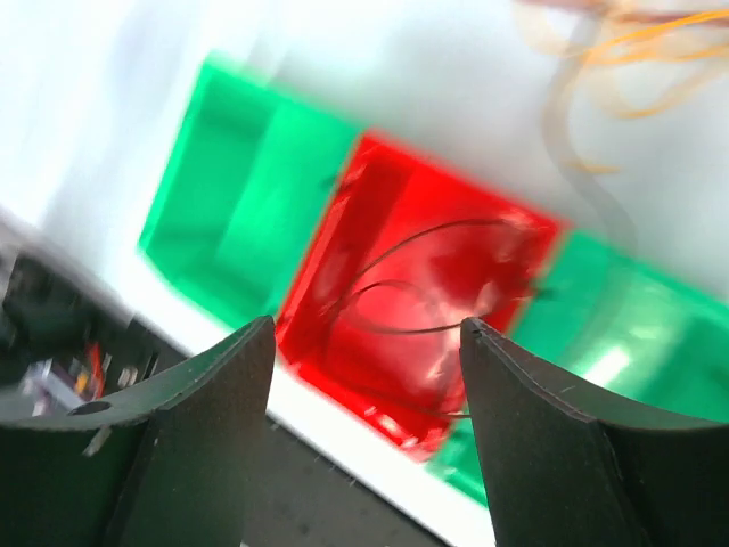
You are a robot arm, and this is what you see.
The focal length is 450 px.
Input: does point x=212, y=160 sit further than 30 inches away from the lens
Format: JSON
Output: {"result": false}
Input: how far away is point x=340, y=245 from the camera in this shot
(in inches) Format: JSON
Output: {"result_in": 10.8}
Input: How far away does point x=321, y=228 sit from the point where this was shot? (in inches) Format: JSON
Output: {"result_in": 10.1}
Input: please estimate depth for point x=580, y=342
(in inches) Format: JSON
Output: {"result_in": 9.1}
Input: Tell me the distance between point x=580, y=342 and point x=604, y=137. (in inches) Format: JSON
Output: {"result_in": 5.2}
